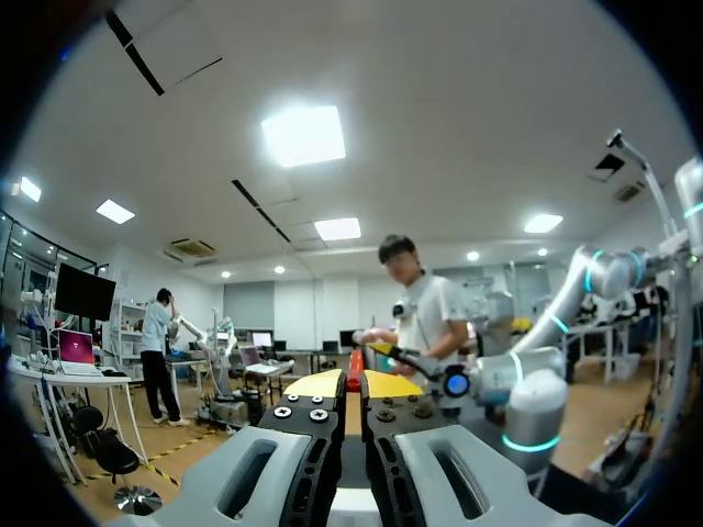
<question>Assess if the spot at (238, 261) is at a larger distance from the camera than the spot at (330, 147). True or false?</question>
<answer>true</answer>
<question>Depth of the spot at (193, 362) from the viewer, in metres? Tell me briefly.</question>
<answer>From the lens, the spot at (193, 362) is about 2.27 m away.</answer>
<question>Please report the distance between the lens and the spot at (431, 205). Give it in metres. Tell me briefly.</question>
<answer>From the lens, the spot at (431, 205) is about 2.87 m away.</answer>
